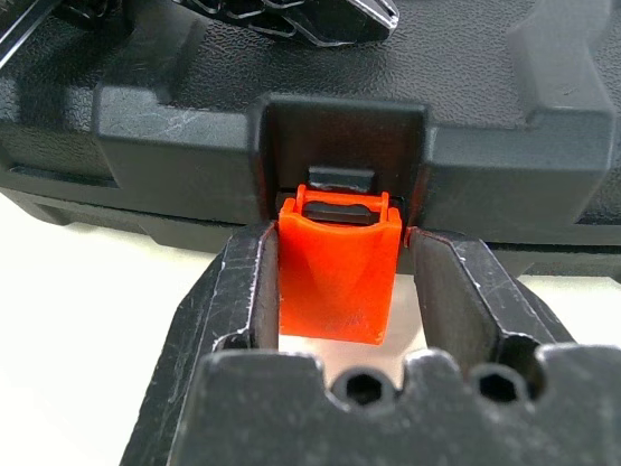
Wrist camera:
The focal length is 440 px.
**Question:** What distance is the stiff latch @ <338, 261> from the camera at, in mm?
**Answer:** It's about 101 mm away.

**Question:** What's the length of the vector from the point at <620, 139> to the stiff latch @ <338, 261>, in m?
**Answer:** ~0.066 m

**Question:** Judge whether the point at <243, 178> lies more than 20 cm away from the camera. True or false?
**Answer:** False

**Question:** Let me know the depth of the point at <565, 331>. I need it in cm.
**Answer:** Depth: 6.3 cm.

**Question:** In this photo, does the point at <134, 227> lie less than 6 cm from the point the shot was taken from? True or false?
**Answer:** False

